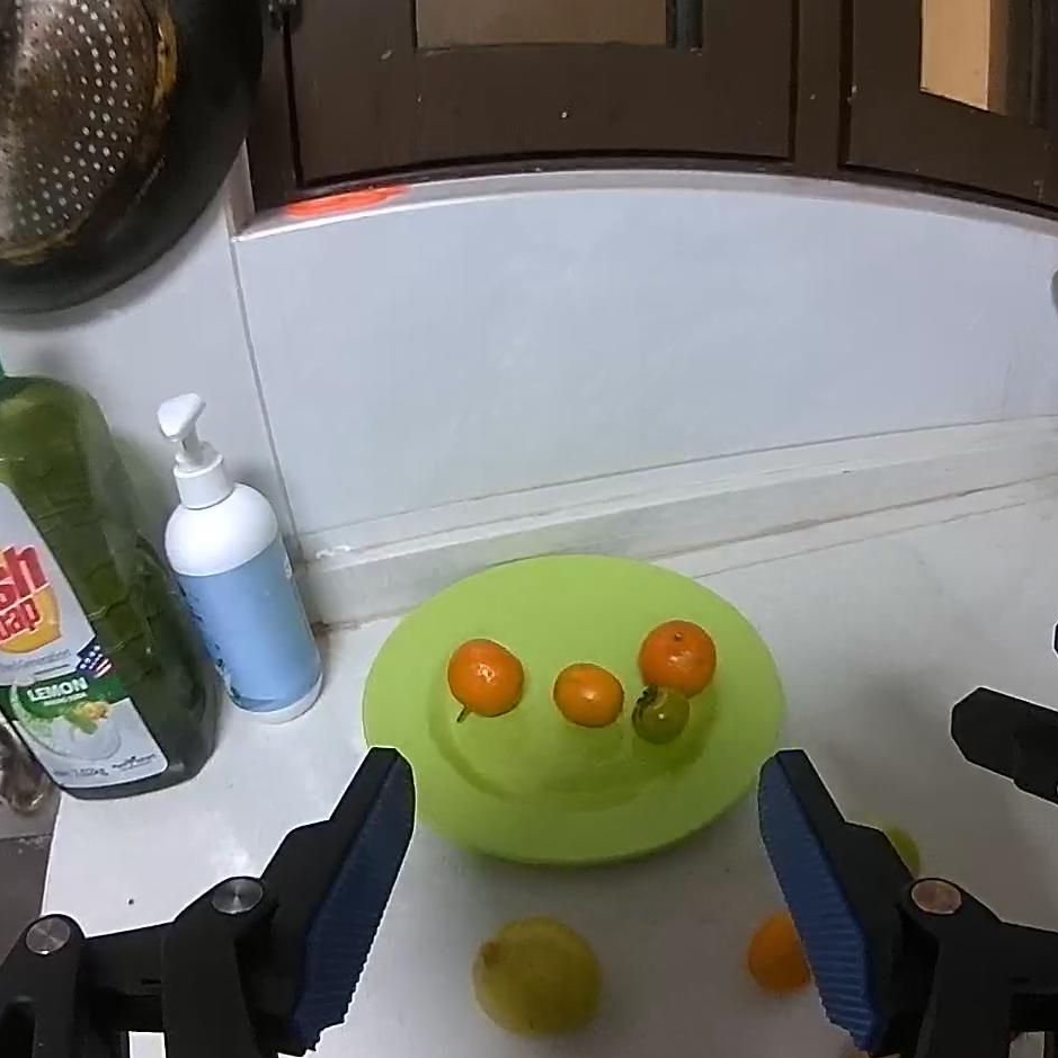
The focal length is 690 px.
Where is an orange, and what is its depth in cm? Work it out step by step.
Pixel: (678, 656)
Edge pixels: (642, 644), (714, 667)
Size in pixels = √((714 - 642)² + (667 - 644)²) = 76 px
Physical size ≈ 4.0 cm
Depth = focal length × physical size / size in pixels = 690 × 4.0 / 76 = 36.3 cm
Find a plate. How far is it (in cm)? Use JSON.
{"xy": [527, 788], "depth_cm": 32.8}
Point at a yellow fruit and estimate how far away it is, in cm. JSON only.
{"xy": [534, 976], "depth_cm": 21.5}
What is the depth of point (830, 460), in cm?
50.0
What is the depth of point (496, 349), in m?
0.379
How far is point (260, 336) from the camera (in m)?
0.326
